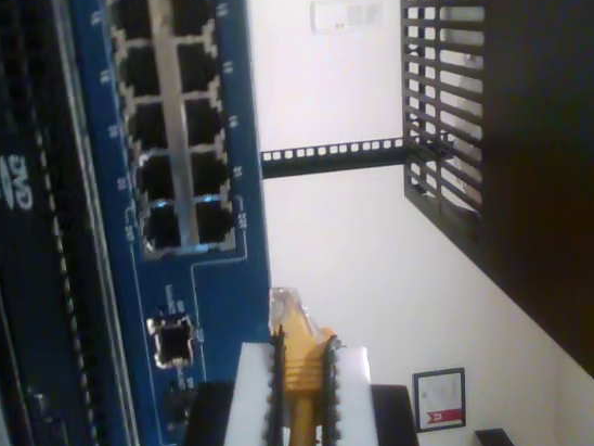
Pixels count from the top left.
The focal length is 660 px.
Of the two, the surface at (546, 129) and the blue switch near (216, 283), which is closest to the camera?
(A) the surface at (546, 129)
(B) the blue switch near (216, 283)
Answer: B
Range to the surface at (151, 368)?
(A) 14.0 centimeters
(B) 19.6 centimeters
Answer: B
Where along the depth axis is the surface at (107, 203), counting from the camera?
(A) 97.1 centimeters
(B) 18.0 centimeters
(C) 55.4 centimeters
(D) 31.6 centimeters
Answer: B
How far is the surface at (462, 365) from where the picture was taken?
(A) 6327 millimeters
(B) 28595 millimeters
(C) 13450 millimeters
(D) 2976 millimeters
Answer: D
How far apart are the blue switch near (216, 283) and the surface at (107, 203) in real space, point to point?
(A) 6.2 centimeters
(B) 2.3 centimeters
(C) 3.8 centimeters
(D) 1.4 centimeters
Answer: C
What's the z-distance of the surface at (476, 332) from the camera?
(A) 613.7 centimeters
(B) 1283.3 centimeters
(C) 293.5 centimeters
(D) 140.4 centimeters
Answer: C
